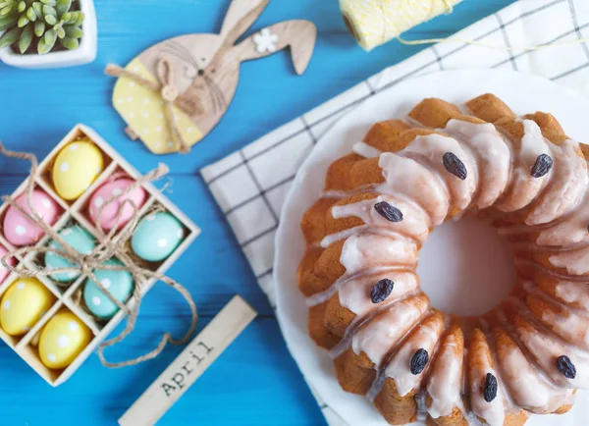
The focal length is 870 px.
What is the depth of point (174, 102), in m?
0.609
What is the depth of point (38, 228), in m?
0.561
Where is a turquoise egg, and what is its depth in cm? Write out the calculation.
Position in the image: (112, 286)
Edge pixels: (92, 314), (122, 263)
Size in the image = sqrt((122 - 92)^2 + (314 - 263)^2) = 59 px
Physical size ≈ 3.8 cm
Distance = focal length * physical size / size in the image = 870 * 3.8 / 59 = 56.0 cm
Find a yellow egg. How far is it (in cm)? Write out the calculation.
Position in the image: (77, 169)
Edge pixels: (60, 195), (92, 143)
Size in the image = sqrt((92 - 60)^2 + (195 - 143)^2) = 61 px
Physical size ≈ 4.0 cm
Distance = focal length * physical size / size in the image = 870 * 4.0 / 61 = 57.0 cm
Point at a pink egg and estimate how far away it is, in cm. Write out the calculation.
Position in the image: (115, 205)
Edge pixels: (92, 219), (139, 186)
Size in the image = sqrt((139 - 92)^2 + (219 - 186)^2) = 57 px
Physical size ≈ 3.7 cm
Distance = focal length * physical size / size in the image = 870 * 3.7 / 57 = 56.5 cm
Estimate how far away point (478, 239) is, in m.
0.580
